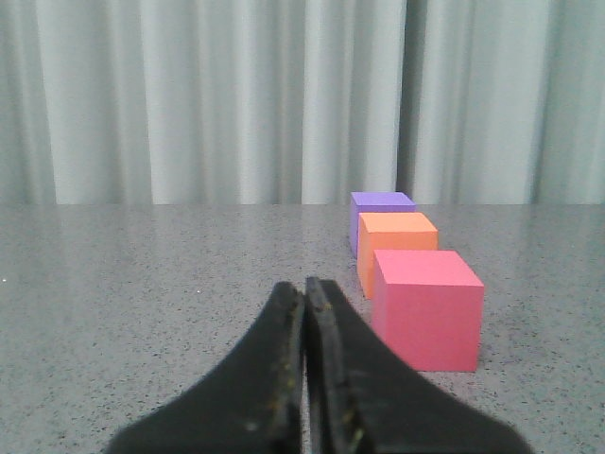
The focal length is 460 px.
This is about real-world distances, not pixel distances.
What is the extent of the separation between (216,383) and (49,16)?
0.726 m

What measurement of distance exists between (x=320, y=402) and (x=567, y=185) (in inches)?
30.82

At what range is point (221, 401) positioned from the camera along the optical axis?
0.065 meters

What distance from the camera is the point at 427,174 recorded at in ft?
2.367

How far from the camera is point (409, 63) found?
703mm

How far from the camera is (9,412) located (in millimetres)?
260

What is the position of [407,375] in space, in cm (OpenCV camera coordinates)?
(1.7, 2.7, 7.4)

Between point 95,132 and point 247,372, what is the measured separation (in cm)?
71.9

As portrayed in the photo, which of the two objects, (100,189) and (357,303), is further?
(100,189)

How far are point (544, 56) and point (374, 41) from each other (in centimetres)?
24.6

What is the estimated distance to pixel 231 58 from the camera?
0.684 m

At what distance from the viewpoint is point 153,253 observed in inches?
20.05

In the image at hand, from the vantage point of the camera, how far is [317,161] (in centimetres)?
70.6

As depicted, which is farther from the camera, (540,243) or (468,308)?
(540,243)

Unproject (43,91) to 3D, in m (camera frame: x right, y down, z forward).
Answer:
(-0.373, -0.165, 0.672)

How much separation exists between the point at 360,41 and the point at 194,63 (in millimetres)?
251

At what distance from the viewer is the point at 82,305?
15.24 inches

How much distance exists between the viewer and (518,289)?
1.384ft

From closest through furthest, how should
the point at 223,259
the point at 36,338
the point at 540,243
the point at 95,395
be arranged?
the point at 95,395 → the point at 36,338 → the point at 223,259 → the point at 540,243

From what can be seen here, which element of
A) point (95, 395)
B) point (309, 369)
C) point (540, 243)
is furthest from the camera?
point (540, 243)

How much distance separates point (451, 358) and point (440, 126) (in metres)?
0.478

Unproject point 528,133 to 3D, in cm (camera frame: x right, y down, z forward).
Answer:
(33.8, -10.8, 70.0)

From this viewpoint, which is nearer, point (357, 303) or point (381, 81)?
point (357, 303)
